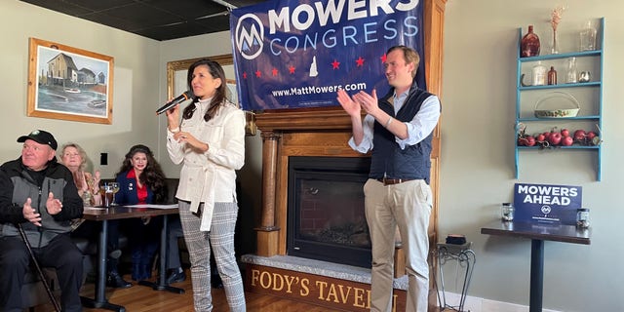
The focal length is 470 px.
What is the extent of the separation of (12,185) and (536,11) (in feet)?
10.6

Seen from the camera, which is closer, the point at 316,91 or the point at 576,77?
the point at 576,77

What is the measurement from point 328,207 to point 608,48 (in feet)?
6.62

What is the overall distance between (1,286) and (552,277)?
10.1 ft

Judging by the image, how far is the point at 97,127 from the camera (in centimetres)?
439

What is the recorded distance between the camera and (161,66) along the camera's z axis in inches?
194

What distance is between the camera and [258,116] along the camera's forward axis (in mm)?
3529

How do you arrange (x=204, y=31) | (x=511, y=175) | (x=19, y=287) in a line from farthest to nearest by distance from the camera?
(x=204, y=31) > (x=511, y=175) > (x=19, y=287)

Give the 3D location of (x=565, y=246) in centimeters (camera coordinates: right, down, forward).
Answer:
(151, 54, 282)

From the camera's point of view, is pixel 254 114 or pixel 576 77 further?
pixel 254 114

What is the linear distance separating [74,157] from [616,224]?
3730 millimetres

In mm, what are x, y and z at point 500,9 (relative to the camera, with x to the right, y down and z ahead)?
(1205, -937, 3029)

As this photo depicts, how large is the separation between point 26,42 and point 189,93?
2321 mm

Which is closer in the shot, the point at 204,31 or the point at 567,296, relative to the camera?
the point at 567,296

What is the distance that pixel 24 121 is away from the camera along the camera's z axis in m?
3.82

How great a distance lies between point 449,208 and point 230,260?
1.65 meters

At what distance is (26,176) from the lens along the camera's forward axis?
266 centimetres

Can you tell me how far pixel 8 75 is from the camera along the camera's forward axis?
12.2ft

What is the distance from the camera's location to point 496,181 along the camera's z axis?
9.91 ft

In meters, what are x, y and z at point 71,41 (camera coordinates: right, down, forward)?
(-2.09, -1.00, 4.12)

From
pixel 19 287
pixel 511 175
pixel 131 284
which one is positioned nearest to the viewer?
pixel 19 287

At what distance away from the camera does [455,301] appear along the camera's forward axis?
3137mm

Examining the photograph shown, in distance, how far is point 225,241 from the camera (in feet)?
7.09
